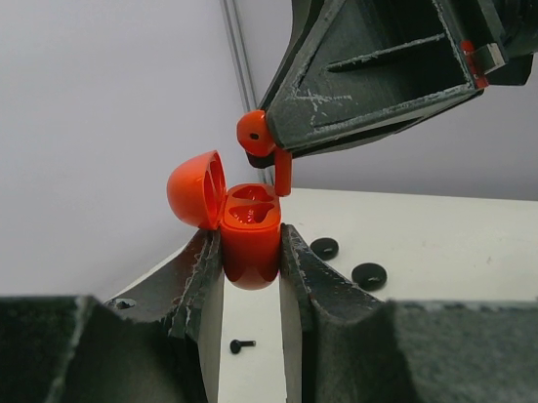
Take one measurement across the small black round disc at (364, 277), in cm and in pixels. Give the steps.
Physical size ~ 4.8 cm
Edge pixels: (351, 277), (387, 277)
Size in the image = 387 - 351 = 36 px
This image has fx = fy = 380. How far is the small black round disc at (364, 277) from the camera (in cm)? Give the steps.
Depth = focal length * physical size / size in the image = 380 * 4.8 / 36 = 50.7 cm
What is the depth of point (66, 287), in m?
0.63
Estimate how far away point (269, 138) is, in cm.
12.8
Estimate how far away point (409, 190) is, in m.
0.83
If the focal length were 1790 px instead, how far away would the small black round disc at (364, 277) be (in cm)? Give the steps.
Depth = focal length * physical size / size in the image = 1790 * 4.8 / 36 = 238.7 cm
